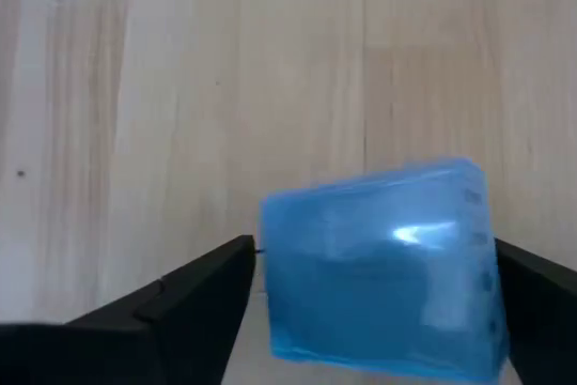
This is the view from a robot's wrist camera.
[request] does the light blue block at (384,292) fall within 0.01 m of gripper tips
Return a boolean.
[reply] False
